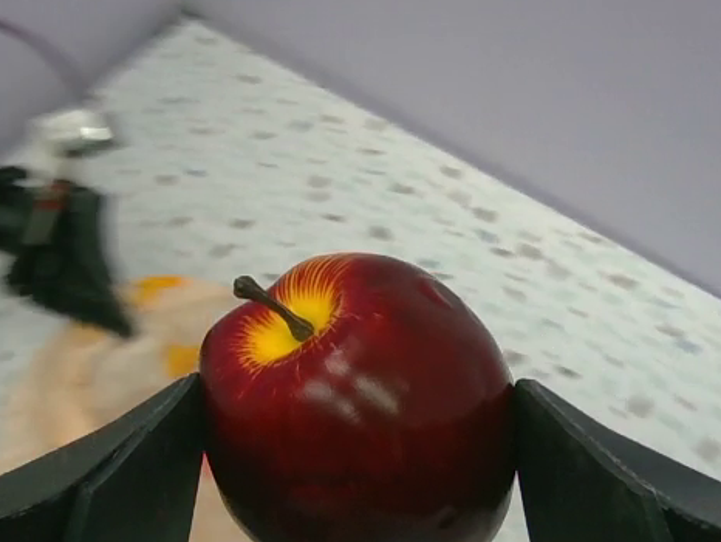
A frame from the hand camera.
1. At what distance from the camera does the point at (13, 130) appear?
888 millimetres
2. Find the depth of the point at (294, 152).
822 millimetres
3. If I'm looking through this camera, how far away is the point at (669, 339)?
646 millimetres
